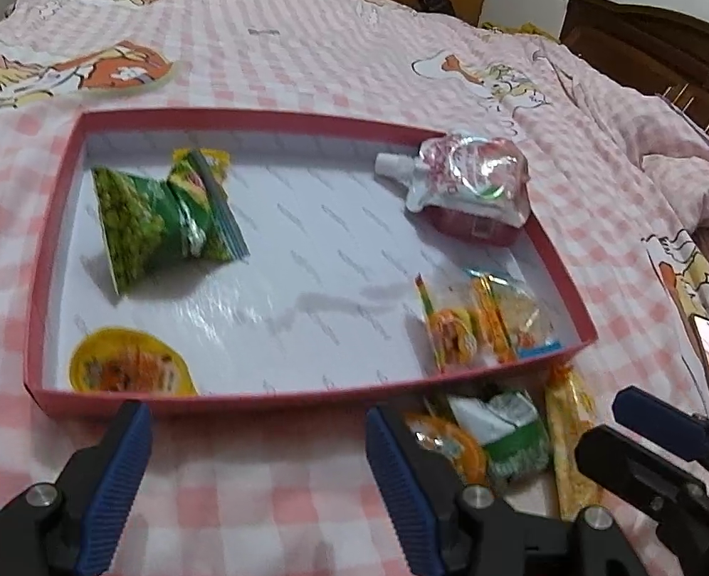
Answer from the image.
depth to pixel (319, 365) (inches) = 7.5
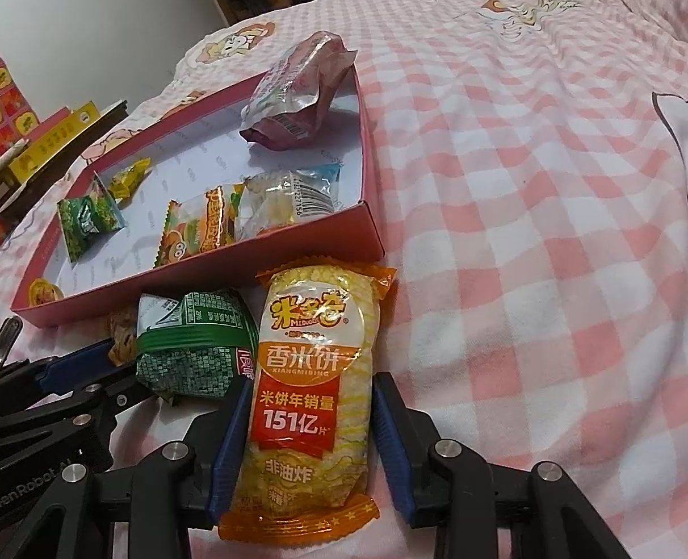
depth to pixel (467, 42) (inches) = 11.0
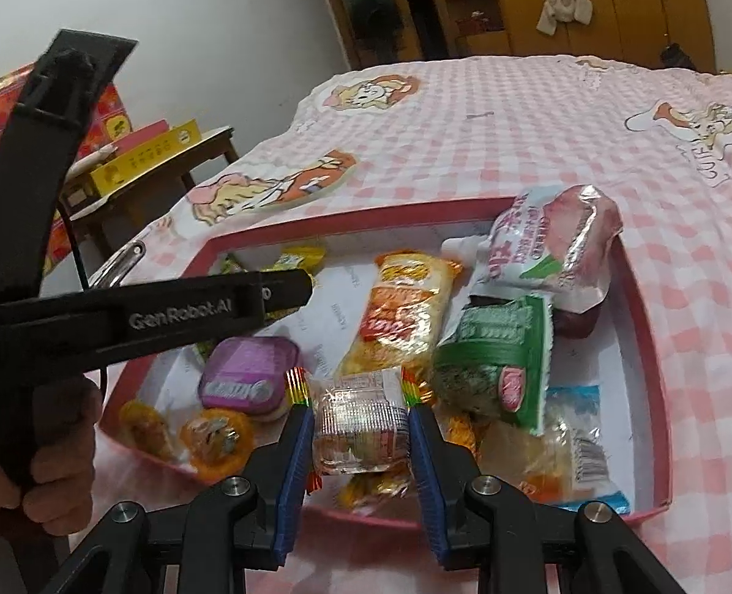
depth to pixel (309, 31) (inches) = 96.1
